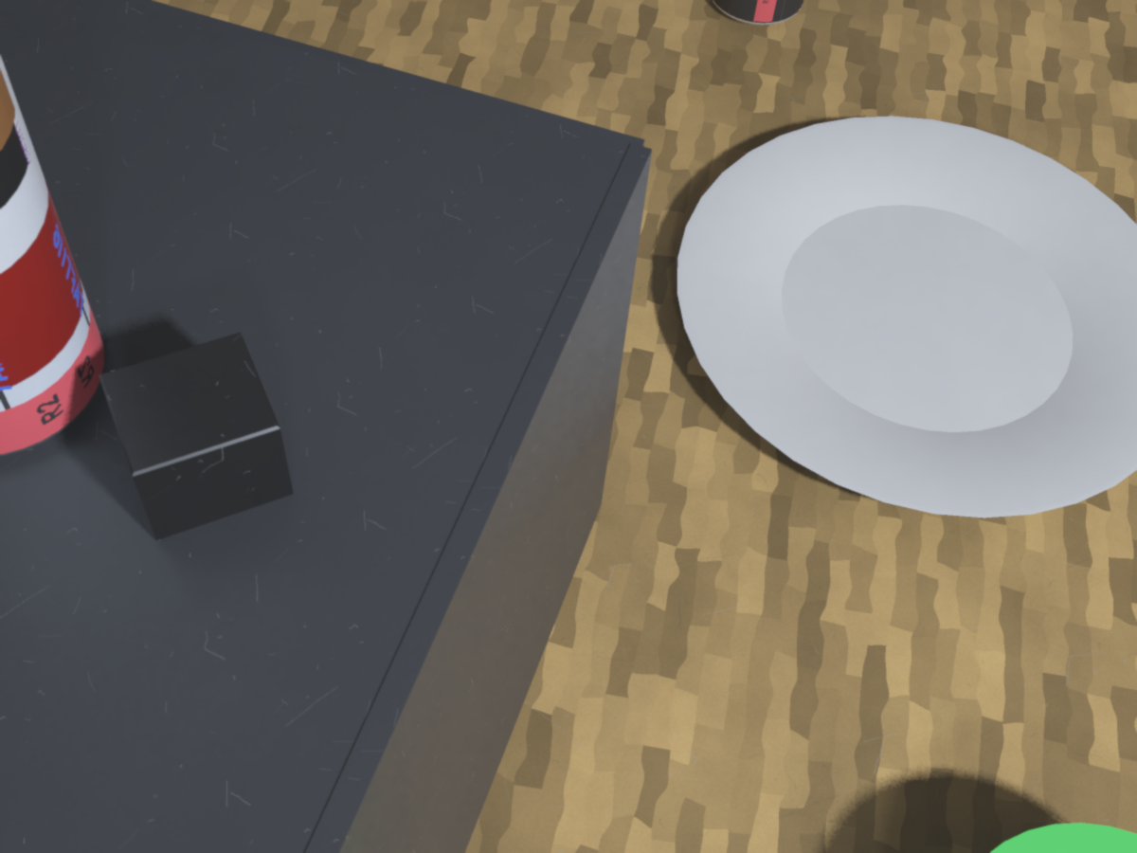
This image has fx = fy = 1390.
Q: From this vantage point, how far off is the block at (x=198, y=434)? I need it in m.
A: 0.315
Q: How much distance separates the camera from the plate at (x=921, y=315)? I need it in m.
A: 0.647
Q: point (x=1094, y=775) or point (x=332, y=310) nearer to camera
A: point (x=332, y=310)
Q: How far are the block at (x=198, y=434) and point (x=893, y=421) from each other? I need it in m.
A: 0.373
